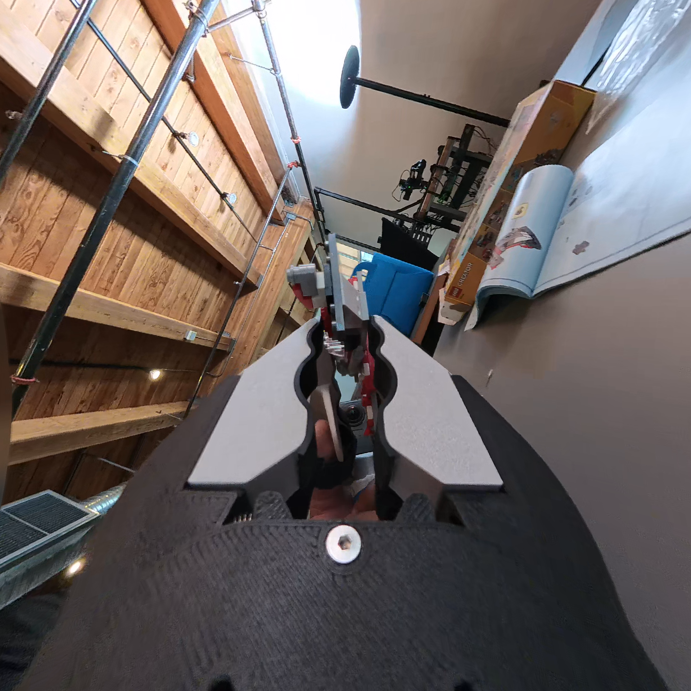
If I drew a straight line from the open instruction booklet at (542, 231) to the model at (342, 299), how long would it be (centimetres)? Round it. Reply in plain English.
A string stretched from the open instruction booklet at (542, 231) to the model at (342, 299) would measure 24 cm.
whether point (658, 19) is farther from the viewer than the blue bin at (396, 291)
No.
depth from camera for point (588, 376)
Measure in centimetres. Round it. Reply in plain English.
Point (588, 376) lies at roughly 17 cm from the camera.
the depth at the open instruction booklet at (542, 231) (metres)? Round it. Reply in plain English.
The range from the camera to the open instruction booklet at (542, 231) is 0.26 m.
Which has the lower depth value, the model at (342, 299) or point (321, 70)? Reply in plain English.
Of the model at (342, 299) and point (321, 70), the one in front from the camera's view is the model at (342, 299).
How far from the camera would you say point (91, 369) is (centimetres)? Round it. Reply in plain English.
From the lens, point (91, 369) is about 295 cm away.
